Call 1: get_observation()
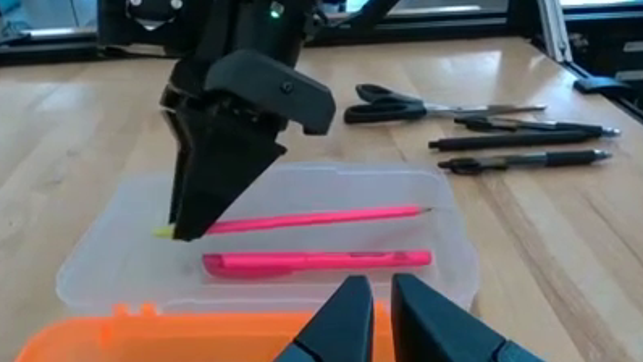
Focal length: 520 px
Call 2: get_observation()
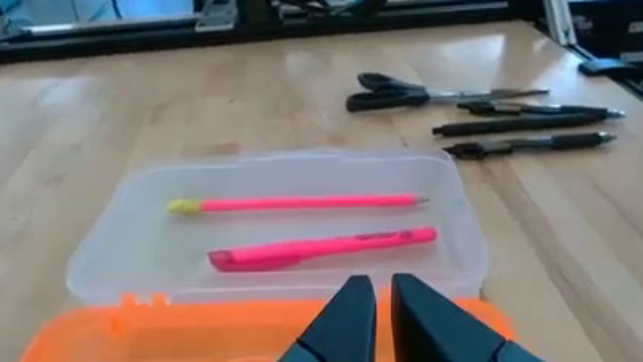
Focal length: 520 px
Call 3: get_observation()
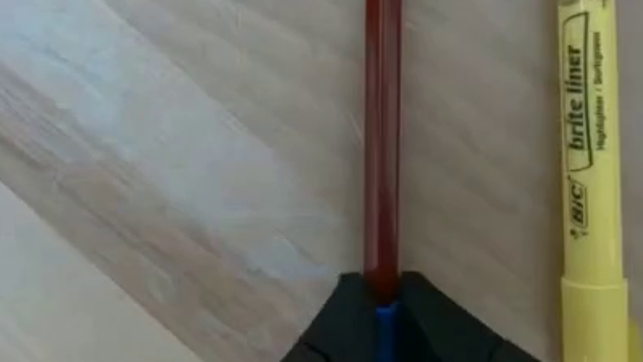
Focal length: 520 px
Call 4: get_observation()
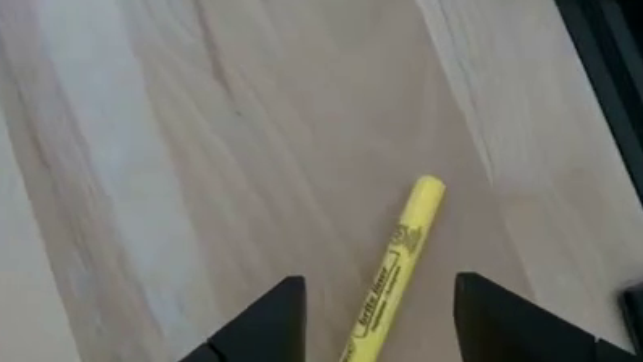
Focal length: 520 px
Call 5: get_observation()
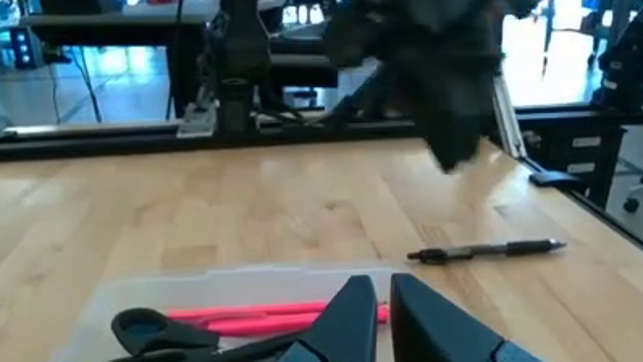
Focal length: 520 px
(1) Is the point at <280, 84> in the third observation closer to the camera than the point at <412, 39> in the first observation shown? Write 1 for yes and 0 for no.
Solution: 1
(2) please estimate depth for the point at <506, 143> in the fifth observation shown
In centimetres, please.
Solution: 70.2 cm
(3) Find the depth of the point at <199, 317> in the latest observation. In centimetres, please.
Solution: 35.0 cm
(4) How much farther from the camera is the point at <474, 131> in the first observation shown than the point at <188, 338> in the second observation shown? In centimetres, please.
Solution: 22.5 cm
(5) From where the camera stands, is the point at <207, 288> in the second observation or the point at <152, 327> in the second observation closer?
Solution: the point at <152, 327> in the second observation
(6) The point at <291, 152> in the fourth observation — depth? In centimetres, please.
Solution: 16.5 cm
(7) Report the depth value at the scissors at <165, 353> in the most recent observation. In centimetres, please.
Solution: 31.5 cm
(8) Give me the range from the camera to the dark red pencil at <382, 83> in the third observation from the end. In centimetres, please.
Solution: 8.7 cm
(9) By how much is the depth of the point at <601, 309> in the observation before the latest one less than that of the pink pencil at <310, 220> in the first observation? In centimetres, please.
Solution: 18.5 cm
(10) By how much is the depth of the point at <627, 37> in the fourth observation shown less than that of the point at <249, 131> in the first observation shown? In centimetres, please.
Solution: 6.9 cm
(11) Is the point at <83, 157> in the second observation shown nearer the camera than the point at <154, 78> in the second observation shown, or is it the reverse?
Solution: the point at <83, 157> in the second observation shown
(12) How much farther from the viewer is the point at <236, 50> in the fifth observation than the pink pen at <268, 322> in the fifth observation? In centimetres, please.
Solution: 34.4 cm
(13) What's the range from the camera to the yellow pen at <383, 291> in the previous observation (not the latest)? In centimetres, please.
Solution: 14.8 cm
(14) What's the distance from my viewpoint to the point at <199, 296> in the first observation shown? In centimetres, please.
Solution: 30.2 cm
